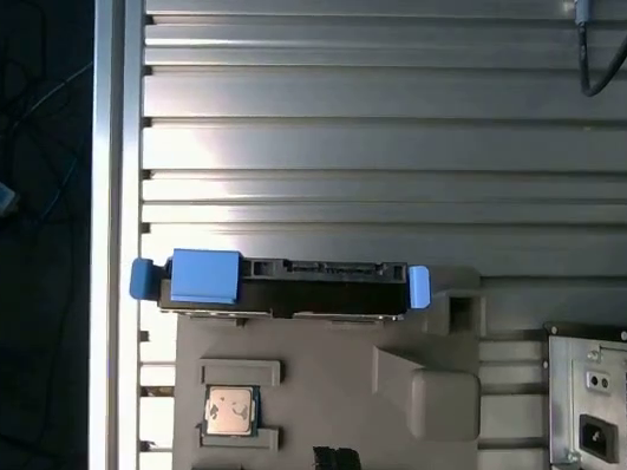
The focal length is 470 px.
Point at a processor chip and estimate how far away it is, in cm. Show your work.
Pixel: (228, 413)
Endpoints: (229, 386), (229, 435)
Apparent span = 435 - 386 = 49 px
Physical span ≈ 3.3 cm
Distance = focal length * physical span / apparent span = 470 * 3.3 / 49 = 31.7 cm
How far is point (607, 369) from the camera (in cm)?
29.5
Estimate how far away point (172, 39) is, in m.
0.349
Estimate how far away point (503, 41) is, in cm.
35.3
